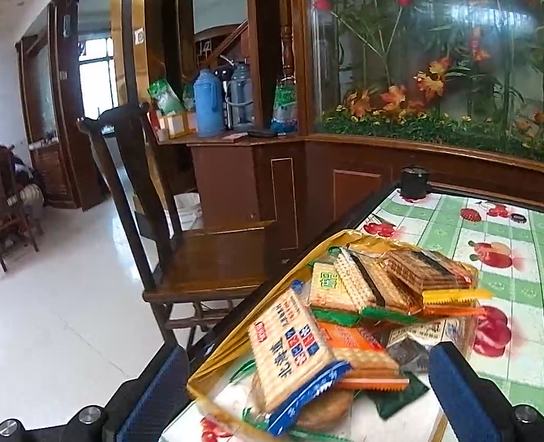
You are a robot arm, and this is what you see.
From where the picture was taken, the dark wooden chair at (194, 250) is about 111.9cm away.
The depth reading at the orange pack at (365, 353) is 22.3cm.
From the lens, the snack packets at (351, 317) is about 26.7cm away.
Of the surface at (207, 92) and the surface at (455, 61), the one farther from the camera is the surface at (207, 92).
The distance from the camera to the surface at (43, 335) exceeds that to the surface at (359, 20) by 21.9cm.
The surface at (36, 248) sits 246.6cm from the camera.
